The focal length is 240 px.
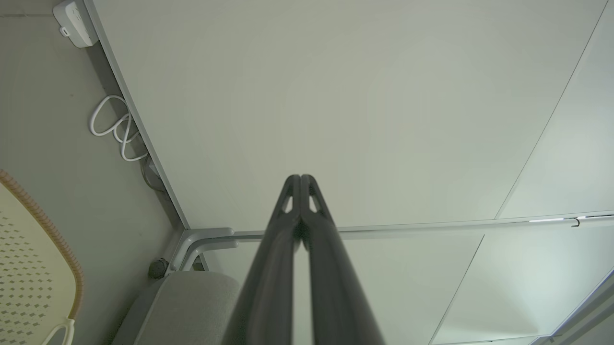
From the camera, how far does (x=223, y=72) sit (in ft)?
1.895

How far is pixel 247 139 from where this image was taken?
68.1cm

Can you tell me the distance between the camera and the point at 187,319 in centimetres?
55.4

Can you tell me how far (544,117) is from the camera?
0.647 meters

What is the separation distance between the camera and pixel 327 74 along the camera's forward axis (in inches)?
23.06

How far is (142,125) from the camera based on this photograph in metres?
0.651

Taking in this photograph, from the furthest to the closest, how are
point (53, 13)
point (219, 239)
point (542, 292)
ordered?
point (542, 292) > point (219, 239) > point (53, 13)

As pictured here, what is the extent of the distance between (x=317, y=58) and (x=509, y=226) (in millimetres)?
952

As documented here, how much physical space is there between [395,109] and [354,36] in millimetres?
218

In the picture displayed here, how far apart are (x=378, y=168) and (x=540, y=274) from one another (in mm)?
1065

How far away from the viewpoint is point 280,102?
2.046 feet

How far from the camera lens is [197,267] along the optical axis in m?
1.002

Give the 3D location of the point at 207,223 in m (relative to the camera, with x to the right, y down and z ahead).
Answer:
(-0.366, 0.216, 0.872)

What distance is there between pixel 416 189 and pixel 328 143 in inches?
13.98

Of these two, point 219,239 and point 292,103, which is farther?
point 219,239

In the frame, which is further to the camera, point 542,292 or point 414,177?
point 542,292

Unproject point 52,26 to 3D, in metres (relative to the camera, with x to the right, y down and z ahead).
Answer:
(-0.548, -0.300, 0.471)

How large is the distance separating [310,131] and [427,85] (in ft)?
1.072

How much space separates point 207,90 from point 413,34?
51.9 centimetres

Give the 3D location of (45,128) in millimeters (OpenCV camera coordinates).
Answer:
(-536, -75, 457)

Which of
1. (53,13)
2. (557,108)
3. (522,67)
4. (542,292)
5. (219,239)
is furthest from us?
(542,292)

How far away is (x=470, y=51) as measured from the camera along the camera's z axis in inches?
21.93

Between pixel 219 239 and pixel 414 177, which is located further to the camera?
pixel 219 239
